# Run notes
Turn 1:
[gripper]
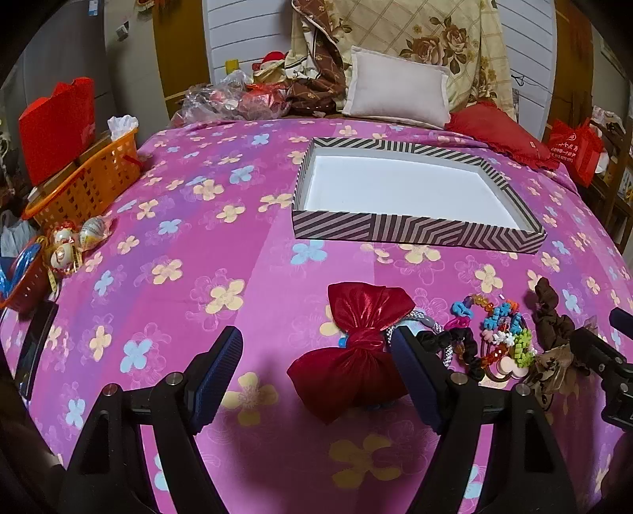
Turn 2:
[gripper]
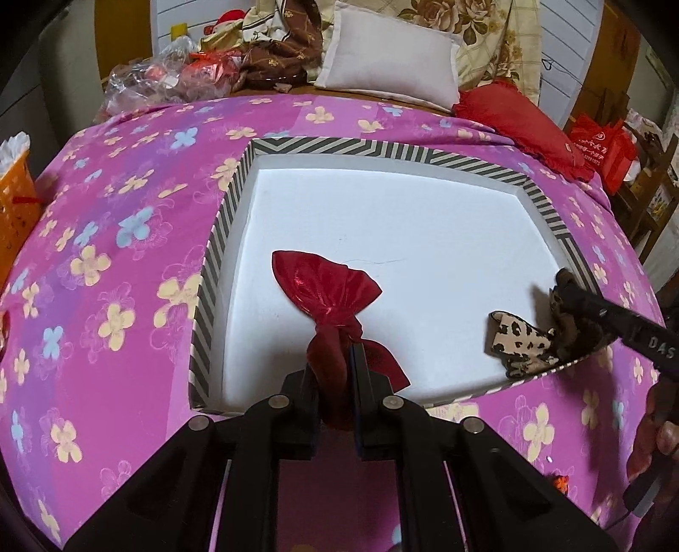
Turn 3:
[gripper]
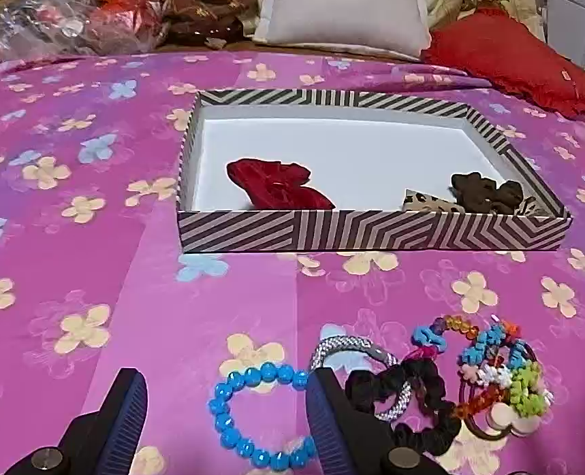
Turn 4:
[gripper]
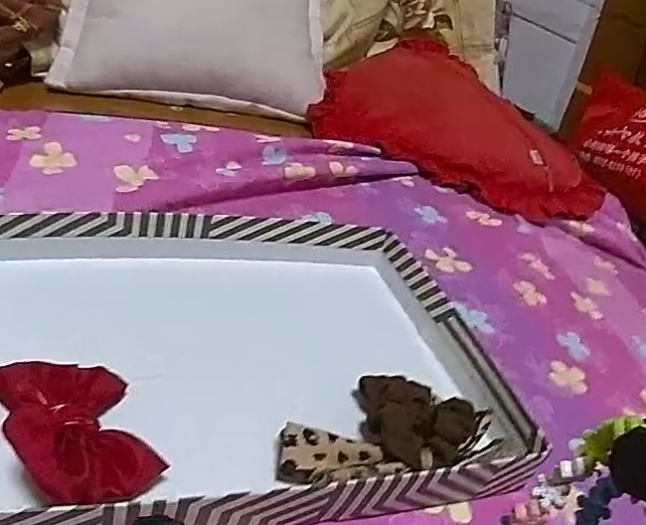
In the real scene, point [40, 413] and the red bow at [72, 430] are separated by 1.8 cm, point to point.
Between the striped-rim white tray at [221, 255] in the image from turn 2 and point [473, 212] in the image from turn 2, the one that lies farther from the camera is point [473, 212] in the image from turn 2.
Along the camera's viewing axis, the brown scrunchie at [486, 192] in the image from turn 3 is 32.9 cm out.
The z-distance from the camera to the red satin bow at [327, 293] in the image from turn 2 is 14.2 cm.
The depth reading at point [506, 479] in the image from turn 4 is 32.0 cm.
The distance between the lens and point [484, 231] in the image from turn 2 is 22.3 cm.
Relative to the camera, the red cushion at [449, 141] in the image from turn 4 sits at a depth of 78.2 cm.
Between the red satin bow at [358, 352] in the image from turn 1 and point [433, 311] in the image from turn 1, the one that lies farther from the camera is point [433, 311] in the image from turn 1.
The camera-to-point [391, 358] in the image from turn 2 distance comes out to 13.1 cm.
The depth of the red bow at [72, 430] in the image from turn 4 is 24.3 cm.
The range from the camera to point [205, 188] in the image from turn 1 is 32.8 cm.
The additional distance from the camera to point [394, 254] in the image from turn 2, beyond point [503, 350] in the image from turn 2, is 5.0 cm.
